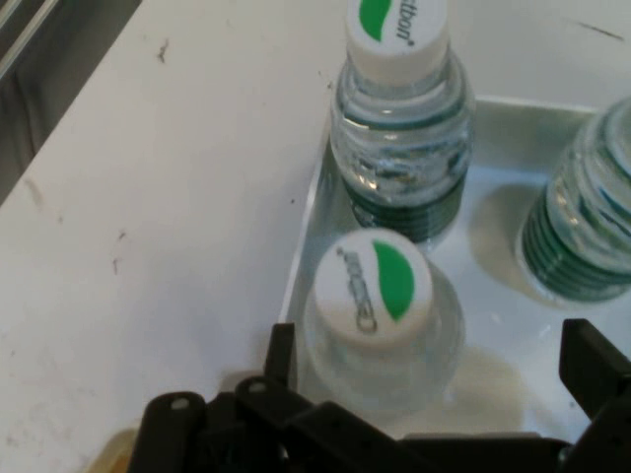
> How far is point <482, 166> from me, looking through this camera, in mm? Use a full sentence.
Point <482, 166> lies at roughly 355 millimeters from the camera.
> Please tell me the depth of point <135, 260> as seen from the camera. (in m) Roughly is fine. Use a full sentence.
The distance from the camera to point <135, 260> is 0.38 meters.
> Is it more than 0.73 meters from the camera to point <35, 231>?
No
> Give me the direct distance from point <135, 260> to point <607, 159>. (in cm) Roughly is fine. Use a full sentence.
The estimated distance from point <607, 159> to point <135, 260> is 28 centimeters.
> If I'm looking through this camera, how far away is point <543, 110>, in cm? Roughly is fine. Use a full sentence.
From the viewpoint of this photo, point <543, 110> is 28 centimeters away.
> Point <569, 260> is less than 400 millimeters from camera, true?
Yes
